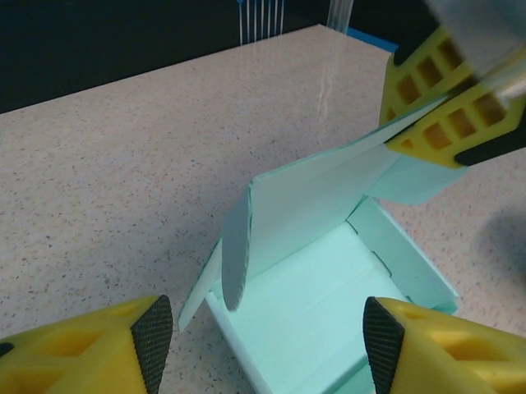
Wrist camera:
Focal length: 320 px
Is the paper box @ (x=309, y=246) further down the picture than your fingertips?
no
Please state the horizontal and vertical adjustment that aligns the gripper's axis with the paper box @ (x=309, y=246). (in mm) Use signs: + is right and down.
+38, +100
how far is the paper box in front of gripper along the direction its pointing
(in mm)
172
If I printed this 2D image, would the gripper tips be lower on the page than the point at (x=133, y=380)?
no
